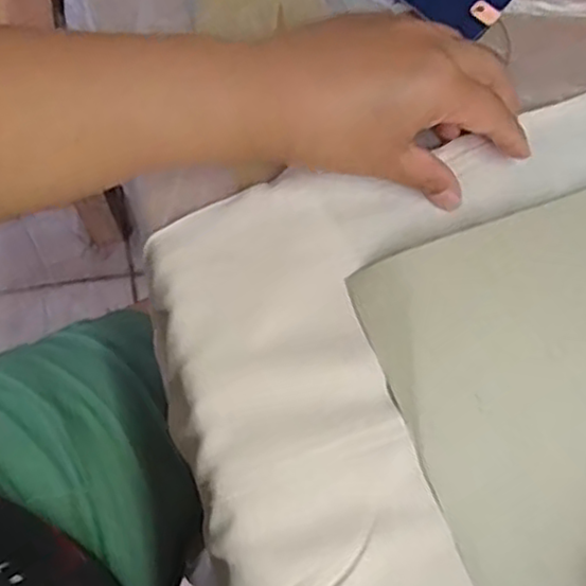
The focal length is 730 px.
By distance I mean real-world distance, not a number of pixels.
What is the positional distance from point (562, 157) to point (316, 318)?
0.147 m

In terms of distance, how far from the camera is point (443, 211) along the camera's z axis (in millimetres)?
352

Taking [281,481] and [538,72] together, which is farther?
[538,72]

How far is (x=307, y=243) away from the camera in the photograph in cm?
33.6

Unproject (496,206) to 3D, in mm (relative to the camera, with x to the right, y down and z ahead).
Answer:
(97, -42, 356)

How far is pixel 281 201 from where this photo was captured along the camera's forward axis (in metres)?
0.336

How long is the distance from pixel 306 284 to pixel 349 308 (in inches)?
0.87

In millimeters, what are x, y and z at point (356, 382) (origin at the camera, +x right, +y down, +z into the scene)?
(27, 39, 321)

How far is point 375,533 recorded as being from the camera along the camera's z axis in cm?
30.3

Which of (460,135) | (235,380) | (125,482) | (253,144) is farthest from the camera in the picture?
(125,482)

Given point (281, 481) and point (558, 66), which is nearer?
point (281, 481)

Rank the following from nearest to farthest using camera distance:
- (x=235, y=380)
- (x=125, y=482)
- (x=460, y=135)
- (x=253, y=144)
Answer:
(x=253, y=144) < (x=235, y=380) < (x=460, y=135) < (x=125, y=482)

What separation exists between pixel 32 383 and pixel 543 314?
30.1cm

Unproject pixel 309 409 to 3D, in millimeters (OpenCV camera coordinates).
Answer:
(7, 50, 314)

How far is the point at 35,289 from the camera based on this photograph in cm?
98.6

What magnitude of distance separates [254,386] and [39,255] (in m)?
0.747

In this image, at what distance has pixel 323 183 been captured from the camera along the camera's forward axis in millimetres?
344

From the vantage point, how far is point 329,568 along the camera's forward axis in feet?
0.972

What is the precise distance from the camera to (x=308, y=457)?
308 mm

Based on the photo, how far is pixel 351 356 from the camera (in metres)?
0.324

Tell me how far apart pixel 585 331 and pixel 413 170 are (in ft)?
0.334

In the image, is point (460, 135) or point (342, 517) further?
point (460, 135)

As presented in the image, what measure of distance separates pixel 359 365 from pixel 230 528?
0.089m
